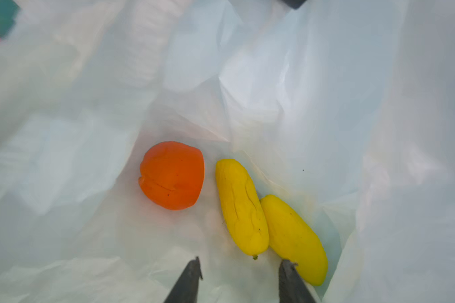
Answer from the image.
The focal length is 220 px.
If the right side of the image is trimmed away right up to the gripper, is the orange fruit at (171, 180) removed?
no

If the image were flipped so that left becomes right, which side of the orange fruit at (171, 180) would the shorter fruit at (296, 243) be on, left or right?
left

